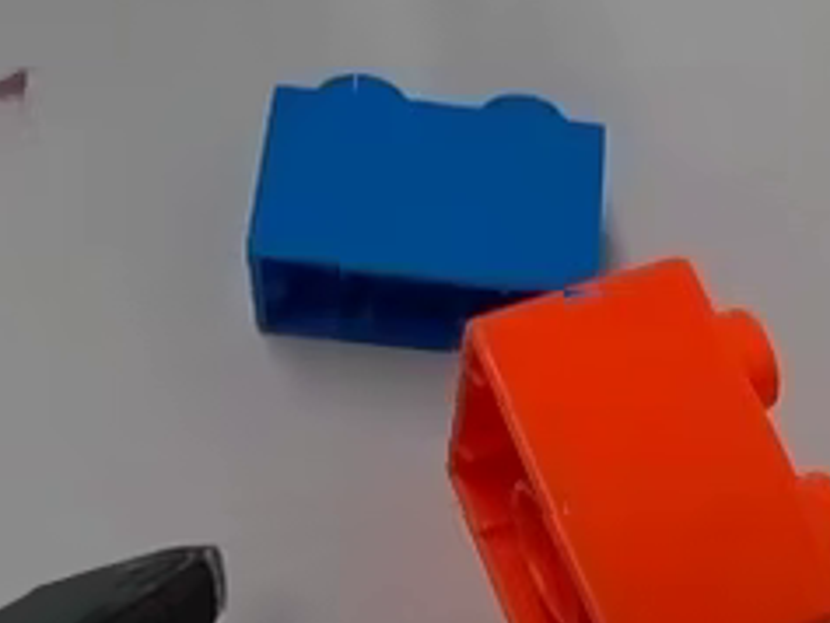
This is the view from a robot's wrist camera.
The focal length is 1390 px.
Would a right-to-left scan of this photo reach the orange brick at pixel 649,502 before the blue brick at pixel 425,211? Return JSON. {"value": "yes"}
If the blue brick at pixel 425,211 slid steadily rightward across the picture while the orange brick at pixel 649,502 stayed put, would their side-to-side gap shrink at first? Return JSON. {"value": "yes"}
Starting a slow upward pan at the bottom of the picture, which would a viewer see before the other: the blue brick at pixel 425,211 or the orange brick at pixel 649,502? Return JSON. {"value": "the orange brick"}
